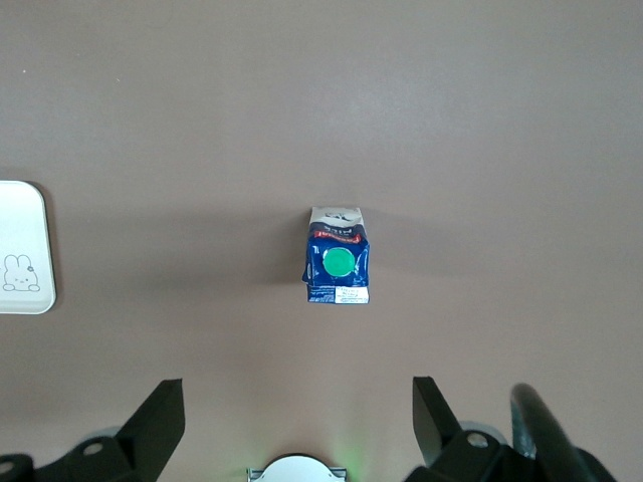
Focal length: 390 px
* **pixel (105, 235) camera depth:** 0.624 m.
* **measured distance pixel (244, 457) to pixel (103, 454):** 0.715 m.
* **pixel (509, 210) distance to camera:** 0.616 m.
